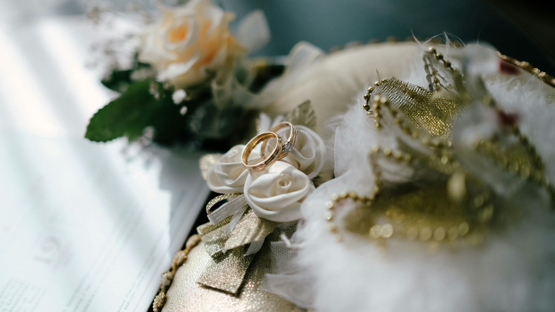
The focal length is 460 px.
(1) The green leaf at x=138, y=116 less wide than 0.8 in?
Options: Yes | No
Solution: No
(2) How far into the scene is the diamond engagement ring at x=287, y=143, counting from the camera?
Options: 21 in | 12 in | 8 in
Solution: 8 in
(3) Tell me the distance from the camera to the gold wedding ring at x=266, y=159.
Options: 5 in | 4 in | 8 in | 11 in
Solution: 8 in
